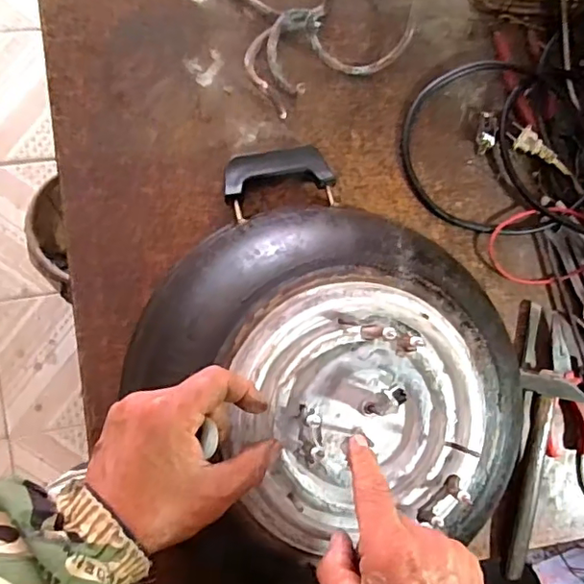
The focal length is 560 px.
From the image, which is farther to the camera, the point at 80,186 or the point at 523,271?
the point at 523,271

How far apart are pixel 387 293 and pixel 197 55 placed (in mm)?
307

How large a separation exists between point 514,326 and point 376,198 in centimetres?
19.4

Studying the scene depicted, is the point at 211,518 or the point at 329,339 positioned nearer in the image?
the point at 211,518

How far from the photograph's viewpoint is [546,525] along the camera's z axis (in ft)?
1.788

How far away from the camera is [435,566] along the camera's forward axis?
11.37 inches

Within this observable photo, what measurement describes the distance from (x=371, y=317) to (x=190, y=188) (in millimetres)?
236

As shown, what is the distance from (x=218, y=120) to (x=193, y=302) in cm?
20.7

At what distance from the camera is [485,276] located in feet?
1.859

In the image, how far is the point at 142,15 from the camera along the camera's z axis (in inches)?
21.74

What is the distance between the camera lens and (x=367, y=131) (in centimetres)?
57.1

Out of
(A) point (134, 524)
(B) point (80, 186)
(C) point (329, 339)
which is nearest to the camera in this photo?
(A) point (134, 524)

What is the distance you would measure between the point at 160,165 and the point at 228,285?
0.177 m

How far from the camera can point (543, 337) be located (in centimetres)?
55.8

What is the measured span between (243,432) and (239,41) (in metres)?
0.379

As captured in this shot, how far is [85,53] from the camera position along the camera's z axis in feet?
1.767

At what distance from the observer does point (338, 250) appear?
426 mm

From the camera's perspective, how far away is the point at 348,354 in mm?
391

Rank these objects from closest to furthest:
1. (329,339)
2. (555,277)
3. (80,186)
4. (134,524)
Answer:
1. (134,524)
2. (329,339)
3. (80,186)
4. (555,277)

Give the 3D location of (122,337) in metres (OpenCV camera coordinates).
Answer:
(-0.150, 0.042, 0.517)

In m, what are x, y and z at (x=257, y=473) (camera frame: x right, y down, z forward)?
(-0.021, 0.114, 0.350)

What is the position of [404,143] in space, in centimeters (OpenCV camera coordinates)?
(11.4, -14.8, 56.5)

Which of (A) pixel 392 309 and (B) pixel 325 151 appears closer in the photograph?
(A) pixel 392 309
